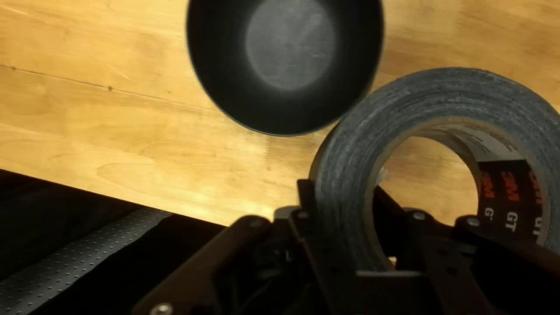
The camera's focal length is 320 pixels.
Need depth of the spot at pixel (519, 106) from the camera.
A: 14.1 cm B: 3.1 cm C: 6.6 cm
A
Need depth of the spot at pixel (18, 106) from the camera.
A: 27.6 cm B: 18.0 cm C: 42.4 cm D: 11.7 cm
C
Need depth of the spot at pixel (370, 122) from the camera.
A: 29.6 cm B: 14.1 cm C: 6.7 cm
B
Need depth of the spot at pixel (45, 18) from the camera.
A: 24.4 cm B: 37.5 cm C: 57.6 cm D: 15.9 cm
B
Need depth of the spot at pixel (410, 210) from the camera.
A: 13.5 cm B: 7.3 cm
A
